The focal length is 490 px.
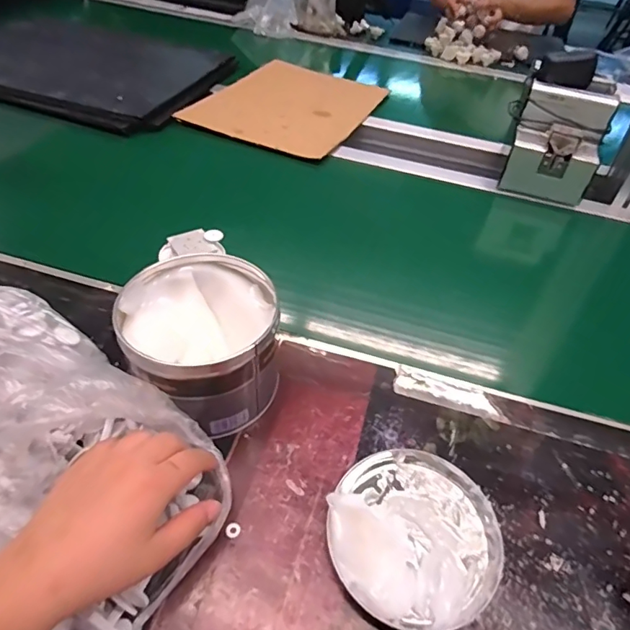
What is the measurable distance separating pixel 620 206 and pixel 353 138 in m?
0.470

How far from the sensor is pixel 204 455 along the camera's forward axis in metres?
0.355

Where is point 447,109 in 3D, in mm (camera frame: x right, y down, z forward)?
(494, -764, 1772)

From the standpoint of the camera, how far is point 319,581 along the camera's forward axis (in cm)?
35.0

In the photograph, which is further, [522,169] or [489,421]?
[522,169]

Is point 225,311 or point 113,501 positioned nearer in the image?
point 113,501

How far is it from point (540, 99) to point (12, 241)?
819 millimetres

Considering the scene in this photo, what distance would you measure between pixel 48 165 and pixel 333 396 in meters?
0.593

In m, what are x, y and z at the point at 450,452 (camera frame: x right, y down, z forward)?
(0.120, 0.120, 0.426)

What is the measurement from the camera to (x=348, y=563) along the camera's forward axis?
13.64 inches

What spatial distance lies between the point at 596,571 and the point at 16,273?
2.050 ft

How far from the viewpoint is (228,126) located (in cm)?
84.0

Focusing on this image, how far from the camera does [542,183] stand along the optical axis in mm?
728

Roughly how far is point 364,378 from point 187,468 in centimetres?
20.2

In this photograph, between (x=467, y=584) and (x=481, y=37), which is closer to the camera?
(x=467, y=584)

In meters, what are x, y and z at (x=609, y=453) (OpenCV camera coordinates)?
(0.266, 0.125, 0.434)

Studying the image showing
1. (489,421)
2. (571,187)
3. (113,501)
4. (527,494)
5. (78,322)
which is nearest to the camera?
(113,501)

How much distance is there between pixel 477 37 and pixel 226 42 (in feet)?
2.230

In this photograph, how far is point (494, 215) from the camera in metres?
0.801

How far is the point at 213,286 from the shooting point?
44.7cm

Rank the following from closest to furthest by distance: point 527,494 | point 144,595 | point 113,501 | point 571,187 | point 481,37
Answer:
point 113,501 → point 144,595 → point 527,494 → point 571,187 → point 481,37

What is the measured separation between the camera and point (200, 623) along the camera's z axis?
1.080 feet

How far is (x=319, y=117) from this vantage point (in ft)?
2.928
